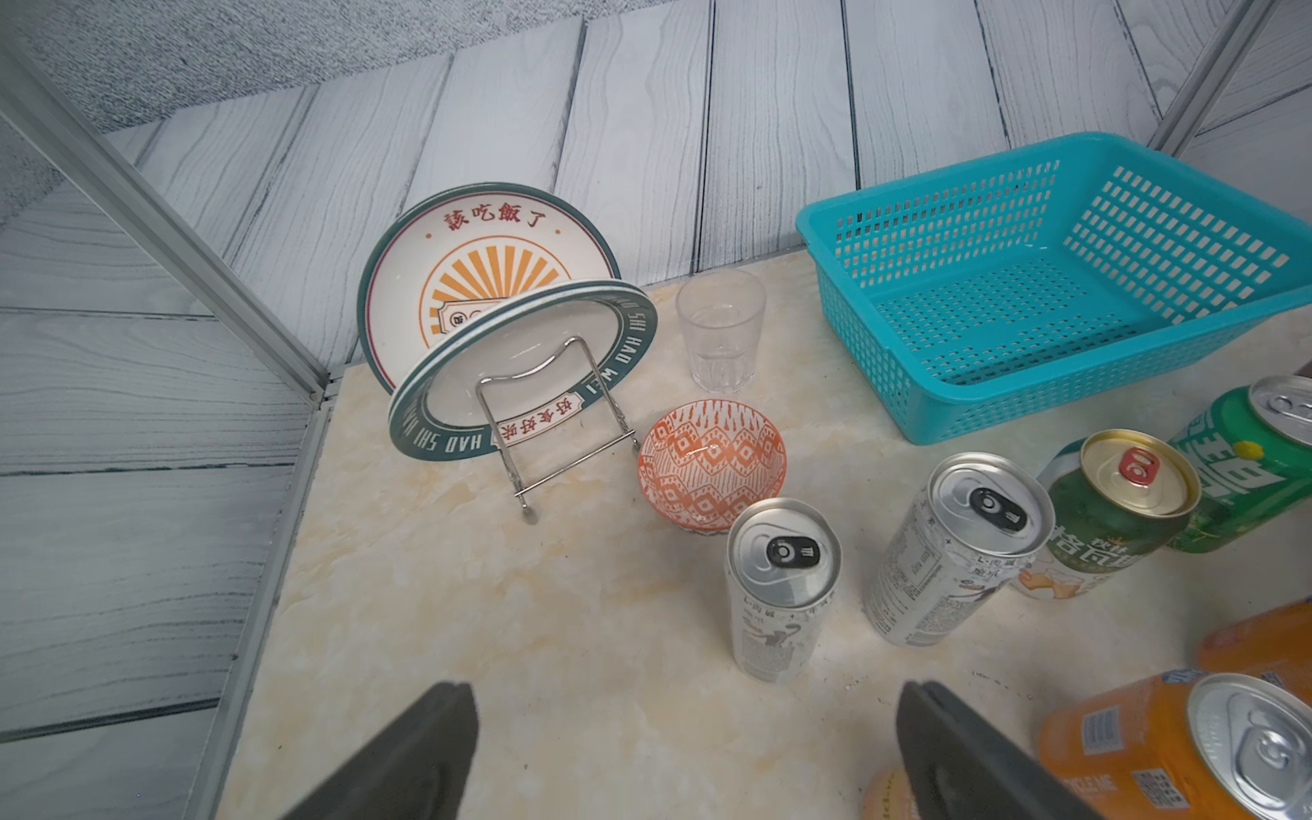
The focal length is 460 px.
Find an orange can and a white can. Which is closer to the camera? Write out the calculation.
Orange can: at (1191, 744), depth ≈ 18.2 cm
White can: at (781, 556), depth ≈ 21.5 cm
Comparison: 18.2 < 21.5
Closer to the camera: orange can
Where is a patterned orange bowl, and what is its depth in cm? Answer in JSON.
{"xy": [713, 462], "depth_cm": 40.1}
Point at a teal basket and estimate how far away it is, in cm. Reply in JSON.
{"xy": [1027, 277], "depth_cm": 50.7}
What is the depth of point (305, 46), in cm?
37.4
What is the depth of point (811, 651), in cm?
26.2
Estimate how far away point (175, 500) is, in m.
0.384
